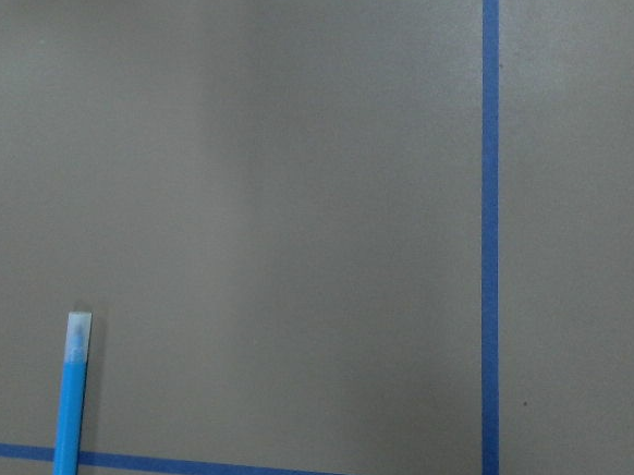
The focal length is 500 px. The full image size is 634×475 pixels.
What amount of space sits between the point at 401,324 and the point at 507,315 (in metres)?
0.066

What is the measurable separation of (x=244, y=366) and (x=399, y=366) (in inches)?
4.17

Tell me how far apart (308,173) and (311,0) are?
12.3cm

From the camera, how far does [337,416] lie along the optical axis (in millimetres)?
334

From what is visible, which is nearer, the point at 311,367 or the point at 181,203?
the point at 311,367

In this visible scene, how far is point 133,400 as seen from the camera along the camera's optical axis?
0.365 meters

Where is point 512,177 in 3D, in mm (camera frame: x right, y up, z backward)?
(125, 39, -319)

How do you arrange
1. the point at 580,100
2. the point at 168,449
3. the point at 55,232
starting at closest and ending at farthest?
the point at 580,100 < the point at 168,449 < the point at 55,232

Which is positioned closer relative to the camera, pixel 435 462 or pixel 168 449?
pixel 435 462

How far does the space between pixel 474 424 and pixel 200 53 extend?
1.038 ft

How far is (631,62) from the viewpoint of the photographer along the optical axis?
307mm

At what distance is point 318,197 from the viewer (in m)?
0.344

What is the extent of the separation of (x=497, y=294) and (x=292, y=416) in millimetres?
157

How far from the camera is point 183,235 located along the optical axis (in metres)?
0.363

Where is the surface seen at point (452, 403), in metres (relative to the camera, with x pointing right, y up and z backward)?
(0.086, -0.106, -0.319)

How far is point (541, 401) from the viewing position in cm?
30.8

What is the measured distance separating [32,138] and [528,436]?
0.414m

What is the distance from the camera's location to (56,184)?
387 mm

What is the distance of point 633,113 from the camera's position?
1.003 feet

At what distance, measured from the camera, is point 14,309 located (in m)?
0.389

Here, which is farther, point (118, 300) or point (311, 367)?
point (118, 300)

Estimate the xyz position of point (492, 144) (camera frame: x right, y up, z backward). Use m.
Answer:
(0.114, 0.060, -0.322)

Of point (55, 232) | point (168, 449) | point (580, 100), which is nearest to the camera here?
point (580, 100)
